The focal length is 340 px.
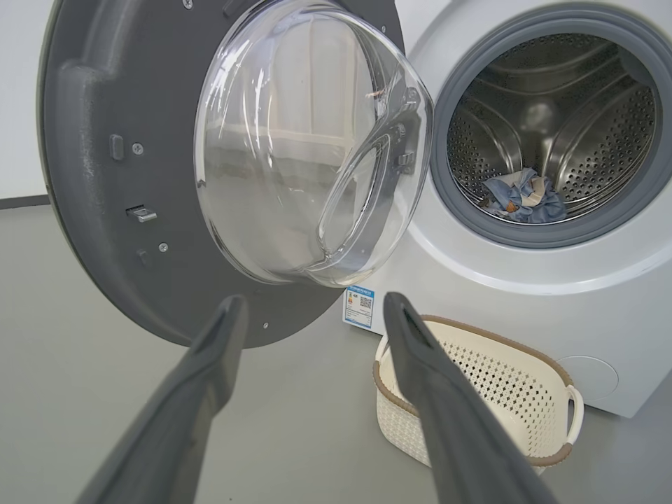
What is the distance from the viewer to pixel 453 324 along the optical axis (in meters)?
0.62

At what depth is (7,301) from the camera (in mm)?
821

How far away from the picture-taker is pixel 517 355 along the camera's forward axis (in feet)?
1.88

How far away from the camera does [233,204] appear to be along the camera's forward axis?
0.28 metres

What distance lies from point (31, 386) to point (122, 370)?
0.541 ft

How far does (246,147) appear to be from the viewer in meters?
0.26

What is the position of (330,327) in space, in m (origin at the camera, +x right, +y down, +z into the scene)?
(-0.014, 0.173, 0.787)

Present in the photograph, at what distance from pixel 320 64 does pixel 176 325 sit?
0.25 m

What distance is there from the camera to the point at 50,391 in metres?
0.61

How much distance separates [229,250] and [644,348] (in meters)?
0.61

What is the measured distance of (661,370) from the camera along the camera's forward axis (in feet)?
1.68

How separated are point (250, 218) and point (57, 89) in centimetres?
15.2

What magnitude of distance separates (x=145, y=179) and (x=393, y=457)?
527 mm

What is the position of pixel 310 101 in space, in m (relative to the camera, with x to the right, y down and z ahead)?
(-0.022, -0.128, 0.286)

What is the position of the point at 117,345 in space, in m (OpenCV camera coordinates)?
(-0.471, 0.203, 0.715)

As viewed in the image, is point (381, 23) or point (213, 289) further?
point (381, 23)

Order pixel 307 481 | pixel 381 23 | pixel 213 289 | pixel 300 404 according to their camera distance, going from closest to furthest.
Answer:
pixel 213 289
pixel 381 23
pixel 307 481
pixel 300 404

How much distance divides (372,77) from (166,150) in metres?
0.21

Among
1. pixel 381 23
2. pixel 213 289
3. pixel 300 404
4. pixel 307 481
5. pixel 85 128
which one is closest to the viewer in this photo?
pixel 85 128

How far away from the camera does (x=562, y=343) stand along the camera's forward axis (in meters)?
0.57

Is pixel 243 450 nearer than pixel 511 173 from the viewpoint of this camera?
Yes

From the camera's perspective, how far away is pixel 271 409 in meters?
0.60

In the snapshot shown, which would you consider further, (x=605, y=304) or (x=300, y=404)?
(x=300, y=404)
